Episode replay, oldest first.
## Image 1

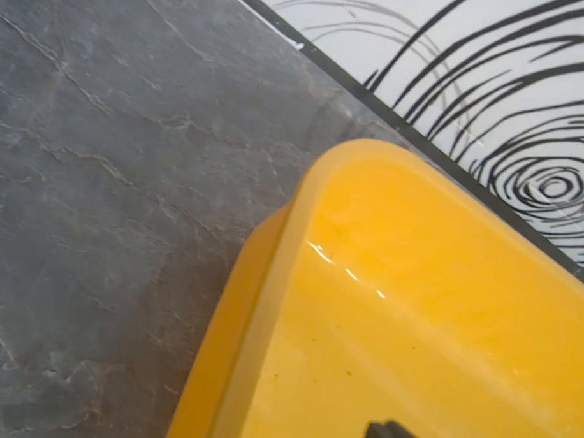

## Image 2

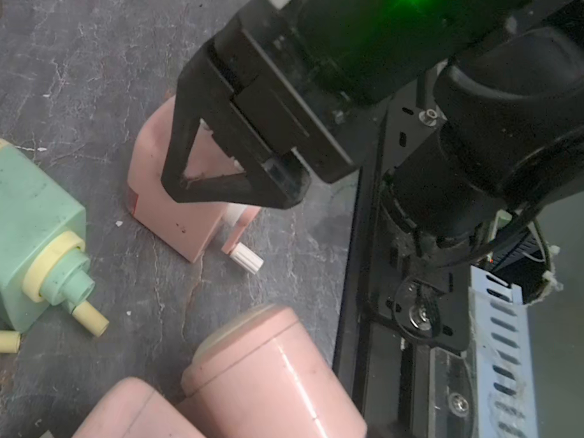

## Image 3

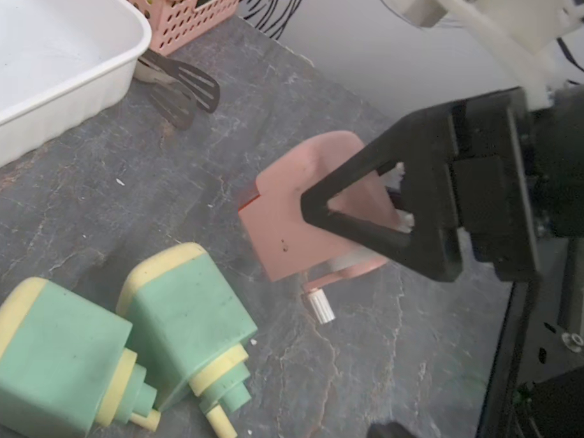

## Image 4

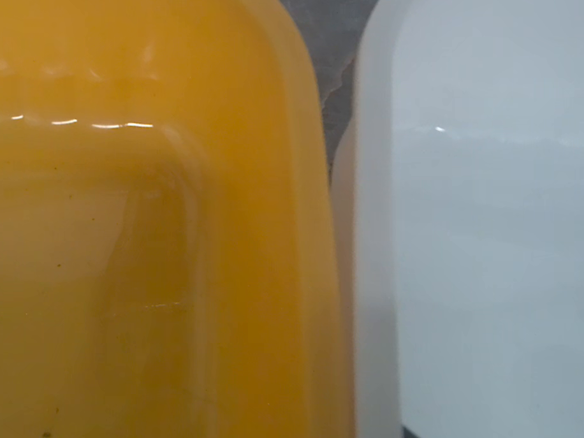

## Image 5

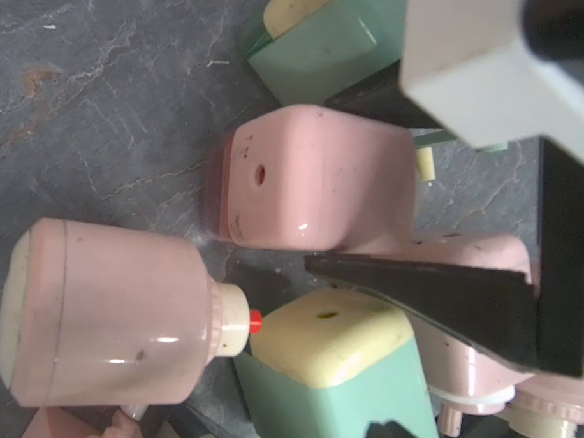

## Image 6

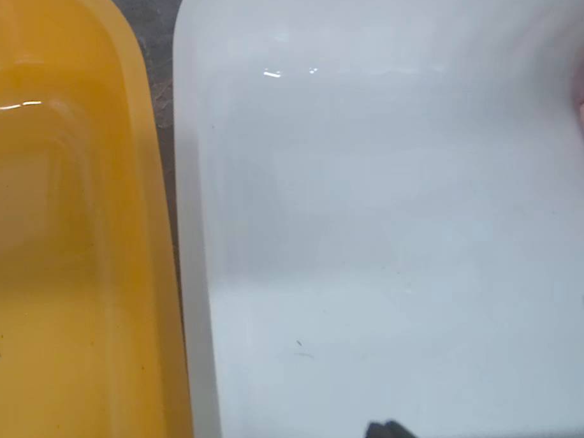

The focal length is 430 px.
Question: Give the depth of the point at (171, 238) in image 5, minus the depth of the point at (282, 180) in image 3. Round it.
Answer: -12 cm.

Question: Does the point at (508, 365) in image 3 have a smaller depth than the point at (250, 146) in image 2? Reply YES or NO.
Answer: NO.

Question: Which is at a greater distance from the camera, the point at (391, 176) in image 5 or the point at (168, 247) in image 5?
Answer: The point at (391, 176) in image 5.

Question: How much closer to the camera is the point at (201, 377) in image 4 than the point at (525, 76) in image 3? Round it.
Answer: 6 cm.

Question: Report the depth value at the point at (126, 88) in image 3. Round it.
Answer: 38 cm.

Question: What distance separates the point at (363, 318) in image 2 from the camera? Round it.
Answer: 31 cm.

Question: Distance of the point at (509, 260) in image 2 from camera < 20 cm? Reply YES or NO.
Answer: NO.

